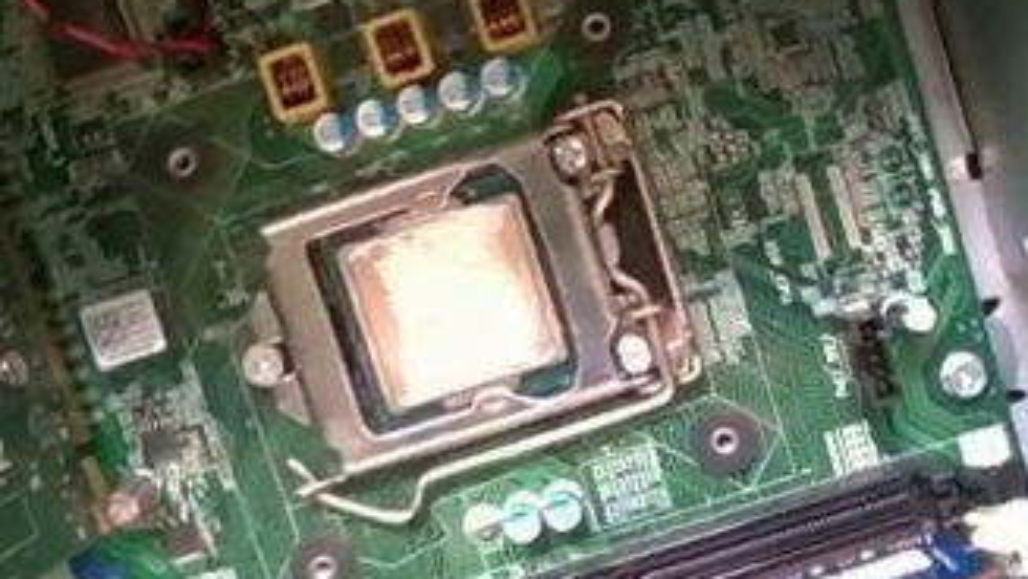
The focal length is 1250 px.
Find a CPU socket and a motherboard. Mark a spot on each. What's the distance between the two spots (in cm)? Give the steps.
CPU socket: at (473, 313), depth ~ 21.2 cm
Motherboard: at (319, 193), depth ~ 21.4 cm
Difference across the image ~ 3.4 cm
Depth difference = 21.4 - 21.2 = 0.2 cm
Total distance = sqrt(difference across the image**2 + depth difference**2) = sqrt(3.4**2 + 0.2**2) = 3.4 cm
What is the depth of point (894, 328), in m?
0.22
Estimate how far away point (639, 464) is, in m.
0.22
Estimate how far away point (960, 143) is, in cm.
22.1
